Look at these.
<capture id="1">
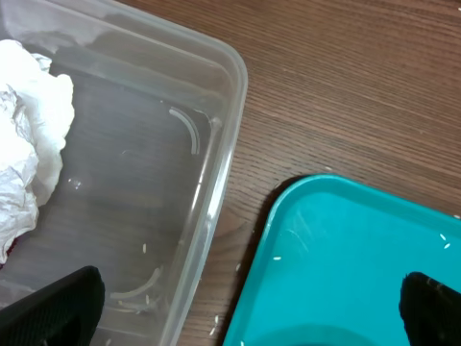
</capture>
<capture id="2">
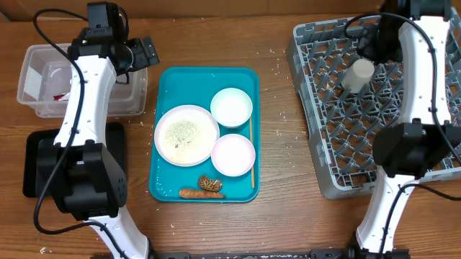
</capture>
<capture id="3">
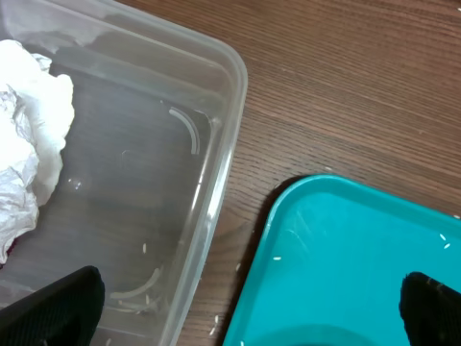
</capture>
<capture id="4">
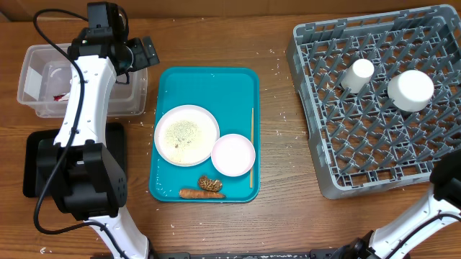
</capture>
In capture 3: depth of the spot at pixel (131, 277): 9.4 inches
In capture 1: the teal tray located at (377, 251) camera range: 10.0 inches
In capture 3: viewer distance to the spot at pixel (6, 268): 9.2 inches
